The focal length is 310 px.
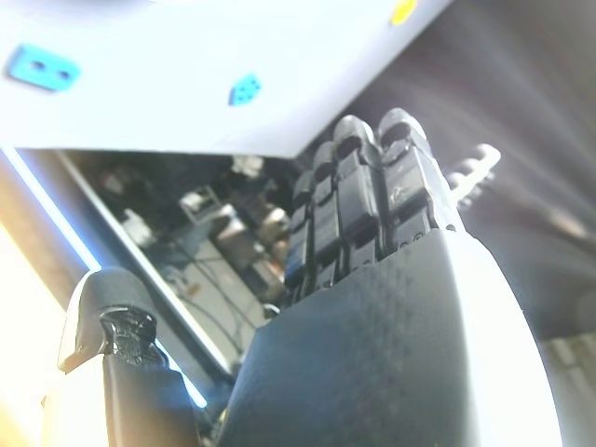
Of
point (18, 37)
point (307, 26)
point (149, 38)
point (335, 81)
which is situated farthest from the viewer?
point (335, 81)

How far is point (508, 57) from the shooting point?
60.8 cm

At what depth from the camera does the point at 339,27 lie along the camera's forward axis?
415mm

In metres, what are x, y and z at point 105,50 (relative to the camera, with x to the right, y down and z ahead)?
(-0.171, -0.150, 0.241)

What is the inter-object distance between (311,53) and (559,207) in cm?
65.1

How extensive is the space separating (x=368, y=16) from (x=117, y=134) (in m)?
0.37

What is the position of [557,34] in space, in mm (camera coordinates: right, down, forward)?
(452, -385, 566)

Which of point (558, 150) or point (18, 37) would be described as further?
point (558, 150)

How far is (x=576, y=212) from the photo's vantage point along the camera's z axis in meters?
0.69

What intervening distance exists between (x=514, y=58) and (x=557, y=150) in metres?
0.21

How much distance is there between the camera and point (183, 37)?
27.8 centimetres

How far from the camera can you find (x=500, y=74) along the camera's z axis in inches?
24.61

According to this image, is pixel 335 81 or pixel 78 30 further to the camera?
pixel 335 81

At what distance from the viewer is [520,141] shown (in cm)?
66.7

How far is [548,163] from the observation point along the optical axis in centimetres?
66.7

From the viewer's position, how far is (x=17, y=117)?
238 mm

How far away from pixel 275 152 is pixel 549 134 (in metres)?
0.58

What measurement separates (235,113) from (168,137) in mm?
99

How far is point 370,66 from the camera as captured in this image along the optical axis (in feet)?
1.94

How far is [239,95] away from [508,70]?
0.56m

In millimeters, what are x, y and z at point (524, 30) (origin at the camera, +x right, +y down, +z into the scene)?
(397, -401, 579)

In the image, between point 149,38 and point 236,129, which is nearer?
point 149,38

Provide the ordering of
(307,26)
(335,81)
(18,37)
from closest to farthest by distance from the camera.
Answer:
(18,37) < (307,26) < (335,81)
